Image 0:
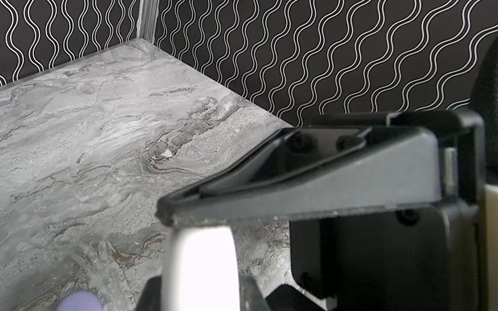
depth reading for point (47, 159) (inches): 16.8
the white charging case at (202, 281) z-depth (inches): 3.0
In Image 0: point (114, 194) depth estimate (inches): 17.1
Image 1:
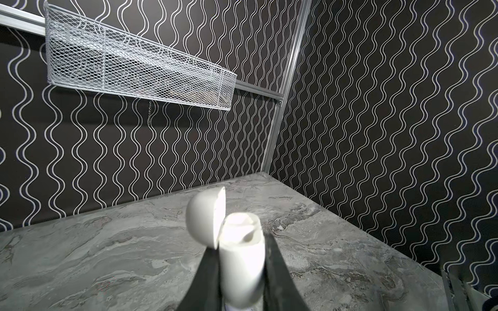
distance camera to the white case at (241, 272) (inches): 2.7
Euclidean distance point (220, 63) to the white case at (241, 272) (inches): 26.3
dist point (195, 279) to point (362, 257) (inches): 25.7
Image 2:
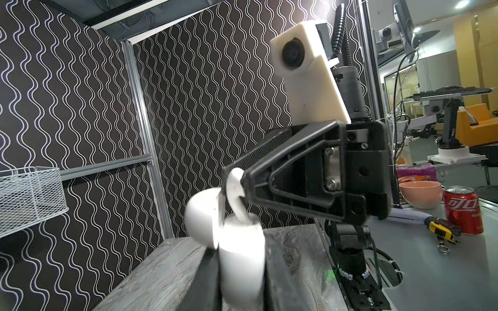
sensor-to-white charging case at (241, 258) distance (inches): 2.7
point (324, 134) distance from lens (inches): 4.8
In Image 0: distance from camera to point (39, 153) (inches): 16.8
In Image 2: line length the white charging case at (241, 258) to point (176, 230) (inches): 39.6
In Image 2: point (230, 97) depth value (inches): 30.8
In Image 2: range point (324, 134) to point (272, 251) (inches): 3.2
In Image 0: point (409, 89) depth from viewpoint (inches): 25.5
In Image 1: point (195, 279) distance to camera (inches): 2.5
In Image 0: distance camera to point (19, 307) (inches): 11.9
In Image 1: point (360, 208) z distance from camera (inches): 27.7
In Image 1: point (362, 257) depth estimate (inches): 20.7
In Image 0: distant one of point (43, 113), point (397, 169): point (43, 113)
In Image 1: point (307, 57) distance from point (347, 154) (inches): 18.6
